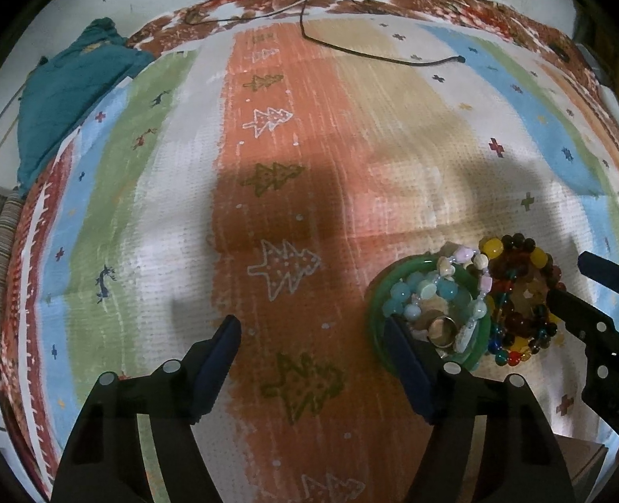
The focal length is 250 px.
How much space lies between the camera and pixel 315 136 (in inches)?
6.58

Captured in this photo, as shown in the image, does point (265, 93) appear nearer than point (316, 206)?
No

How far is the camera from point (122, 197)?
16.6cm

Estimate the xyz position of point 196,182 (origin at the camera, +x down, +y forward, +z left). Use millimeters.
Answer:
(-50, 160, 82)

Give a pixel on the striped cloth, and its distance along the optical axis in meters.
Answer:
[309, 154], 0.161 meters

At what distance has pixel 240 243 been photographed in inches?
5.51

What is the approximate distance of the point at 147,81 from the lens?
249mm

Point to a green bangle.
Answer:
[378, 309]

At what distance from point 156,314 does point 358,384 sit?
126 mm

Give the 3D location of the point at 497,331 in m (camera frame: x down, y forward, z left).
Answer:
(0.045, 0.103, -0.107)

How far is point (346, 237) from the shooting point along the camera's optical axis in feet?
0.457

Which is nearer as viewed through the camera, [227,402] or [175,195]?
[227,402]

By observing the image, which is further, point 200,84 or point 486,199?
point 200,84

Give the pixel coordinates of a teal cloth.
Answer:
[69, 98]

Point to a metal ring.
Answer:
(442, 331)

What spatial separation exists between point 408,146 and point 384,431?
0.184m

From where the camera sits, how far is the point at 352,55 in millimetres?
208

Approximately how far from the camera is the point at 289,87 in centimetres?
19.2

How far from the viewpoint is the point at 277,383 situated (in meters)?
0.112

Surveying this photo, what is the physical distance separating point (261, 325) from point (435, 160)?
0.514 ft

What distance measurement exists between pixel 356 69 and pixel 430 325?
241mm

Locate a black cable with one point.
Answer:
(368, 54)
